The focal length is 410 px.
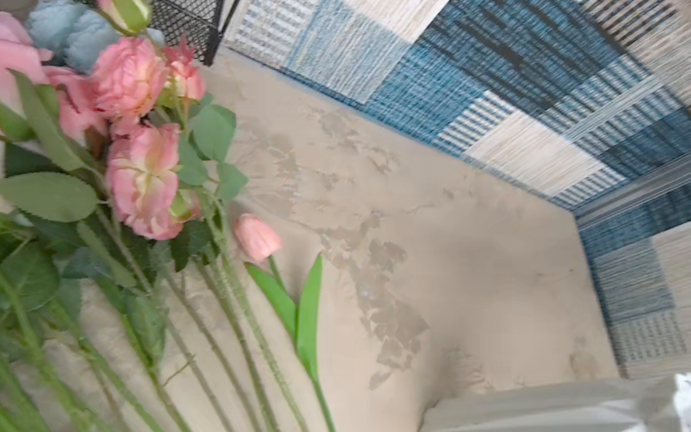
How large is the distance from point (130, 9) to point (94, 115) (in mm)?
69

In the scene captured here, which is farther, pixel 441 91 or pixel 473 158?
pixel 473 158

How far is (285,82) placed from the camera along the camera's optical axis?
1.756 feet

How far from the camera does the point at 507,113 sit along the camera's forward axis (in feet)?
2.07

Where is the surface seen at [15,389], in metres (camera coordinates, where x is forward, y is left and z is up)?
(0.241, 0.192, -0.095)

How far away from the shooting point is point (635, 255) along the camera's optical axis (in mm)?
778

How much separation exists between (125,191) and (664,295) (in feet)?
2.80

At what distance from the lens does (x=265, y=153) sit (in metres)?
0.47

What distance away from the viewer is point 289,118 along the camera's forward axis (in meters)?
0.51

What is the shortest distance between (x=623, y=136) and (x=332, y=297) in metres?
0.57

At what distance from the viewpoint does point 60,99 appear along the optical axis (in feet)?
0.91

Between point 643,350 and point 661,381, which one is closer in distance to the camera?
point 661,381

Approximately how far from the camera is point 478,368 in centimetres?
51.1

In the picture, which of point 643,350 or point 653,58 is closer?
point 653,58

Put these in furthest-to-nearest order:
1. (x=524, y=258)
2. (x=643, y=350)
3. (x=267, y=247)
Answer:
(x=643, y=350)
(x=524, y=258)
(x=267, y=247)

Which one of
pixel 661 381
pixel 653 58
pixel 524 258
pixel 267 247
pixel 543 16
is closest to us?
pixel 661 381

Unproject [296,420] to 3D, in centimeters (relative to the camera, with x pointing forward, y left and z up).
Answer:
(36.1, 4.4, -17.1)

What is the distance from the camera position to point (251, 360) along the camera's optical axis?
0.34 metres

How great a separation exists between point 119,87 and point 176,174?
60 mm

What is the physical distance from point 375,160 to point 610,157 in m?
0.46

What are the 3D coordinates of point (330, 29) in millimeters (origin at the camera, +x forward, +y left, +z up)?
(497, 17, 202)

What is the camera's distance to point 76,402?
0.880ft

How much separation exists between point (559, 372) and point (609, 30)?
1.451ft
